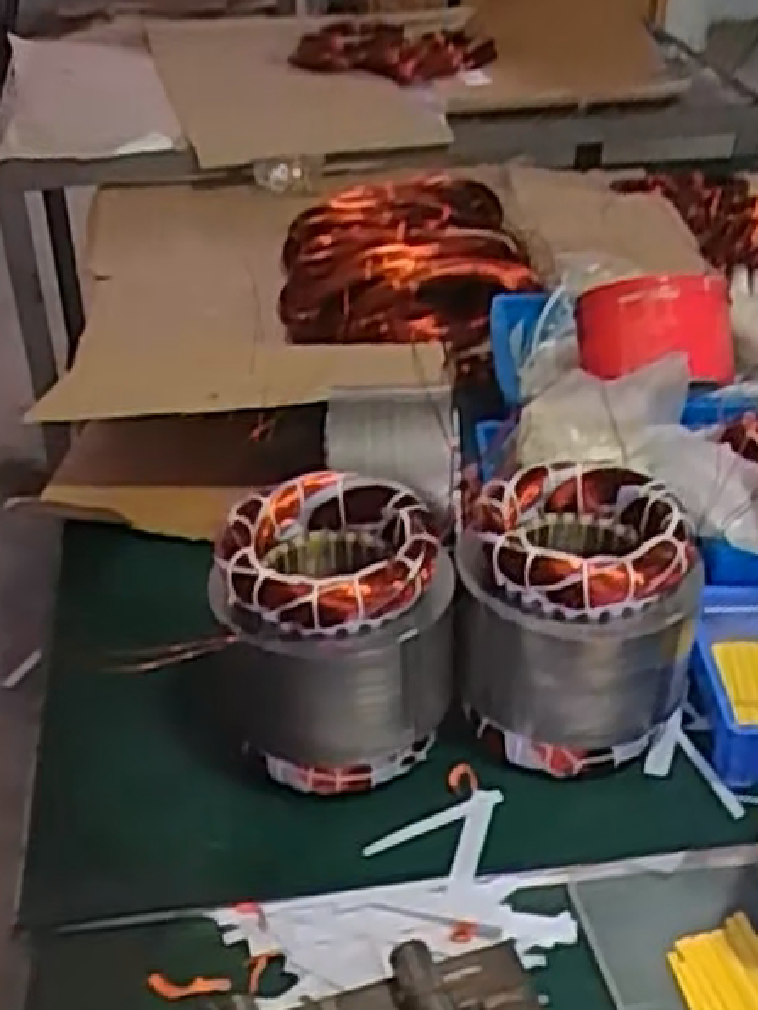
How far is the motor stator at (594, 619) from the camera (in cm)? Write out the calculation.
Edge pixels: (570, 460), (570, 778)
Physical size ≈ 20.7 cm
Apparent size = 778 − 460 = 318 px
Focal length ≈ 1220 px
Depth = focal length × physical size / apparent size = 1220 × 20.7 / 318 = 79.4 cm
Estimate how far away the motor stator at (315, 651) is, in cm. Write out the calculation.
Edge pixels: (329, 469), (329, 794)
Physical size ≈ 21.1 cm
Apparent size = 794 − 469 = 325 px
Depth = focal length × physical size / apparent size = 1220 × 21.1 / 325 = 79.2 cm
